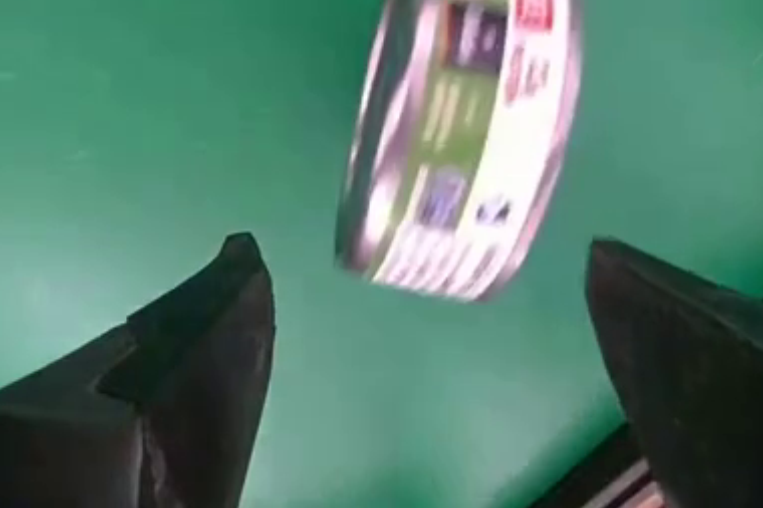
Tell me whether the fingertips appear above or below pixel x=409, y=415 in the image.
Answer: above
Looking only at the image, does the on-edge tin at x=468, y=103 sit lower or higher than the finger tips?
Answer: higher
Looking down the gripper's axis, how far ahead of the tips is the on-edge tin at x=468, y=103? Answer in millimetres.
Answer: 16
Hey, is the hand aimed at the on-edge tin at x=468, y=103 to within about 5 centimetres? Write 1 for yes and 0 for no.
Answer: 1
